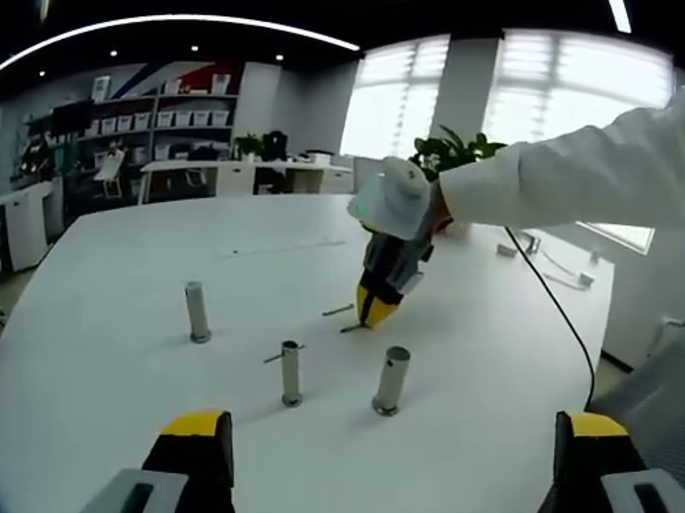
The distance between the lens and the spot at column 522, row 241 is one hundred eleven centimetres.
The distance between the lens and the spot at column 509, row 116 is two hundred sixteen centimetres.
The distance between the lens and the spot at column 439, row 73 is two hundred seventy-eight centimetres.
The distance between the lens and the spot at column 376, row 85 is three hundred sixty-nine centimetres.
The distance between the lens and the spot at column 268, row 147 is three hundred fifty-six centimetres.
The distance between the lens and the spot at column 451, row 356 is thirty-two centimetres.
